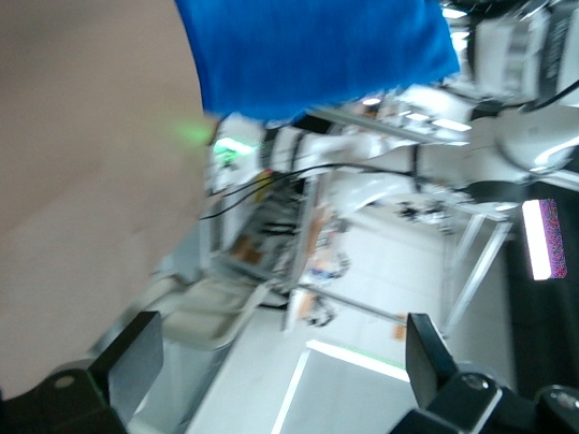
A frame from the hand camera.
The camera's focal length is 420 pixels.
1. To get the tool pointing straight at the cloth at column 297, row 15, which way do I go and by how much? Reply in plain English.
0.2 cm to the right and 15.6 cm up in the gripper's own frame.
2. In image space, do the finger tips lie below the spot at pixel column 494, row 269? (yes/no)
Yes.
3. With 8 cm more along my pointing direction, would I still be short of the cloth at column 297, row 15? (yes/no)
Yes
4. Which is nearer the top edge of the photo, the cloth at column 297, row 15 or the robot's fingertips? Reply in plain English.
The cloth at column 297, row 15 is closer to the top edge than the robot's fingertips.
